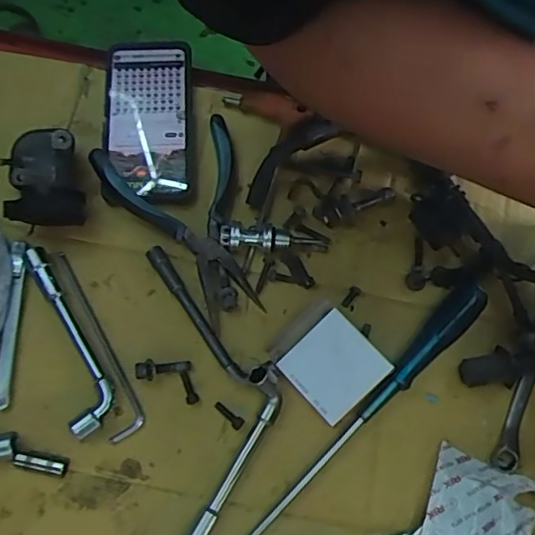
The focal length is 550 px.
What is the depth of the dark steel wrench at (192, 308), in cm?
45.3
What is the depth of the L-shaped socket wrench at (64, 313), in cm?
44.0
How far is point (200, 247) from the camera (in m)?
0.452
